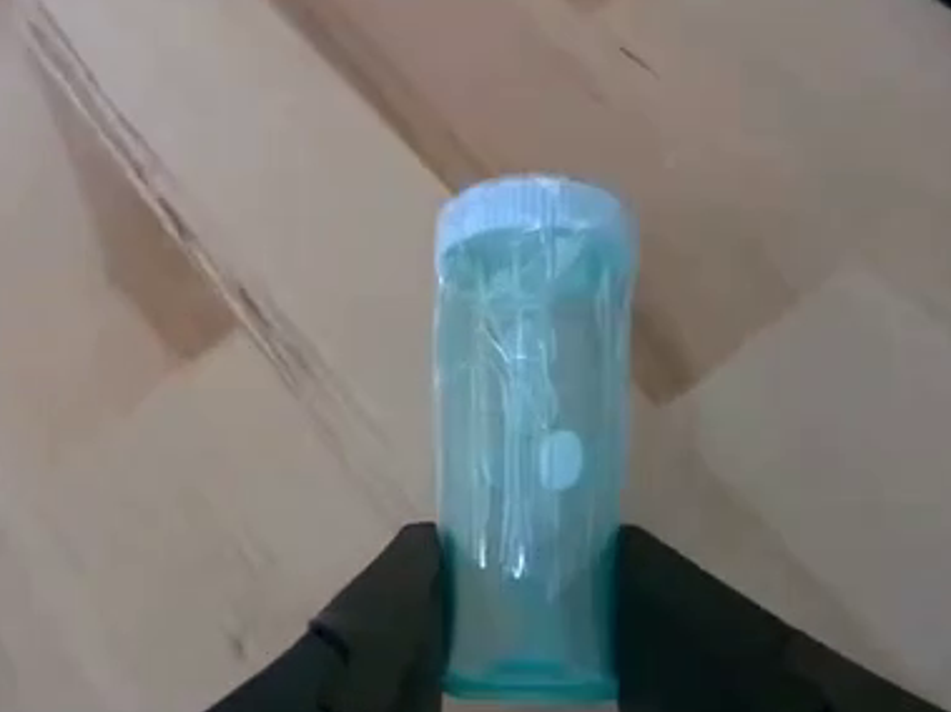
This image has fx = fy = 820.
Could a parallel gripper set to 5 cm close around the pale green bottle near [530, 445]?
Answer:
yes
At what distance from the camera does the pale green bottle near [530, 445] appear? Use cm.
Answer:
10.1 cm from the camera.
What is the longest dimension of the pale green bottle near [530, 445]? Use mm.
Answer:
I'd put the pale green bottle near [530, 445] at 66 mm.
